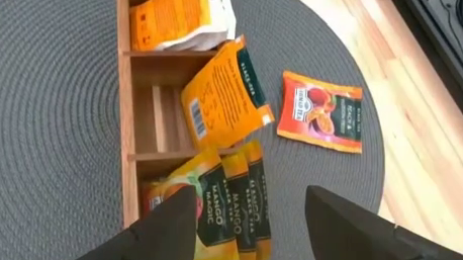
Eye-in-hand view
1. Suppose the image is cut in two down the middle and only the right piece is saved. Is the part of the brown wooden compartment tray at (156,72) in the saved piece?
No
2. If the large orange sachet at (321,104) were moved slightly rightward in the frame, would it get farther from the yellow tea sachet at (227,110) in the image?
Yes
3. If this image is rotated 90 degrees counterclockwise, would the large orange sachet at (321,104) end up below or above the gripper?
Above
